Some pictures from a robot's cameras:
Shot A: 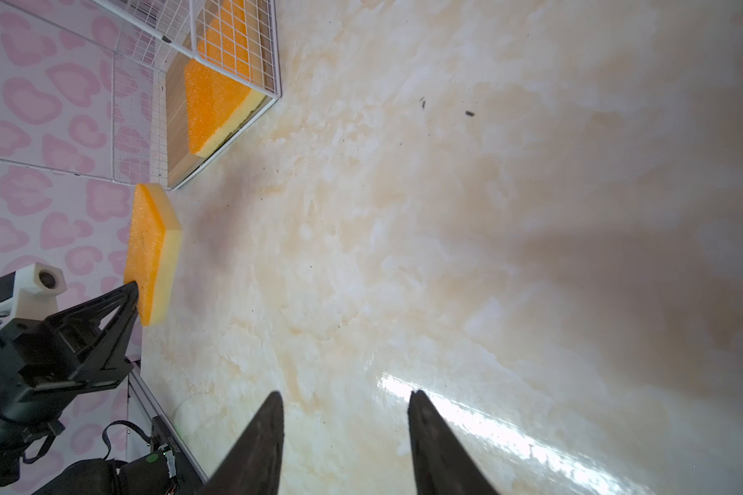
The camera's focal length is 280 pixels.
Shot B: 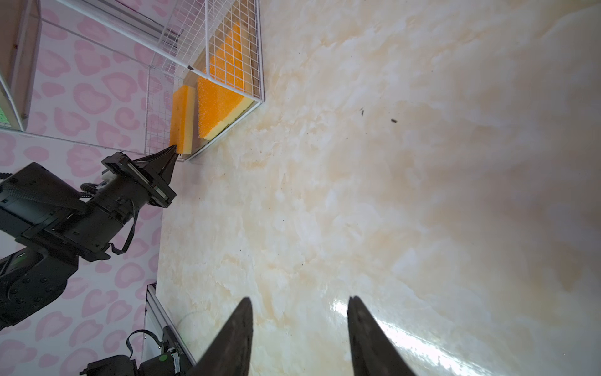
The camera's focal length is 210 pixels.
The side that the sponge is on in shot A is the left.
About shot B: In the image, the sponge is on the left.
